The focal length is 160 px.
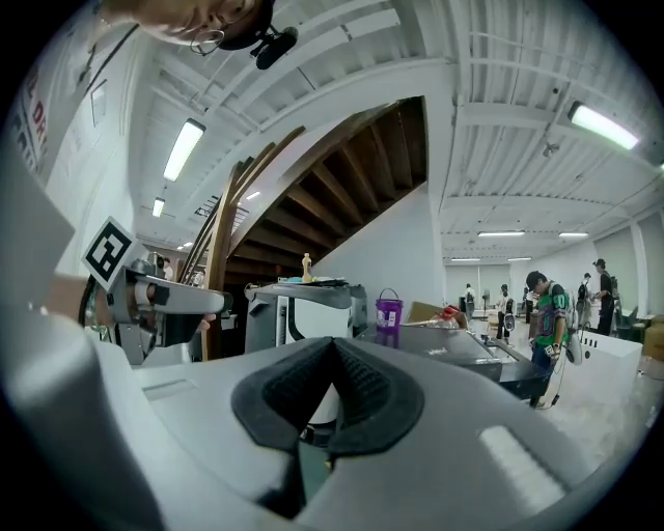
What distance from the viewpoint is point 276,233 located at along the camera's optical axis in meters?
1.650

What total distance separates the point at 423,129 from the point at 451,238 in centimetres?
365.8

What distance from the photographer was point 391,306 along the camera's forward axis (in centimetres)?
84.5

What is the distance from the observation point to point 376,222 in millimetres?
2091

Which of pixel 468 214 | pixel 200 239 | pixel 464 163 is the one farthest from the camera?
pixel 468 214

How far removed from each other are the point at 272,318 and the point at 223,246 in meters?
1.008

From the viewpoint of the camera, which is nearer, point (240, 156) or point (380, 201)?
point (240, 156)

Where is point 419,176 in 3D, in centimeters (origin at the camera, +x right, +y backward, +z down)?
(116.3, -184.9, -115.9)

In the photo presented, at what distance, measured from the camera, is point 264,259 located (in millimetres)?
1760

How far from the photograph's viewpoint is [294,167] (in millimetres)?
1120

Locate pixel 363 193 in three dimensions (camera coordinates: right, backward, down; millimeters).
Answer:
(317, -1630, -746)

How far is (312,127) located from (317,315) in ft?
4.855

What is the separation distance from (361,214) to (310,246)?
83.8cm

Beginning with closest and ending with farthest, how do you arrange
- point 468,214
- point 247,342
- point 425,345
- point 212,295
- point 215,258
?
point 212,295
point 425,345
point 247,342
point 215,258
point 468,214

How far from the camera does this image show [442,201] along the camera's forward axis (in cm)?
201.5

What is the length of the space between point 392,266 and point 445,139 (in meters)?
1.506

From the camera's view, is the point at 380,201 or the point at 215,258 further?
the point at 380,201

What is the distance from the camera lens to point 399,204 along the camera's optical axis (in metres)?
1.987

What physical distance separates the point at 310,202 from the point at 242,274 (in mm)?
1270

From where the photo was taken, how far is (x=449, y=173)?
142.5 cm

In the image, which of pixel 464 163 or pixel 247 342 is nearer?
pixel 247 342

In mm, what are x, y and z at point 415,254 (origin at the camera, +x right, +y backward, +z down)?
(1019, -1852, -84)

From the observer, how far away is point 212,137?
1.275 meters
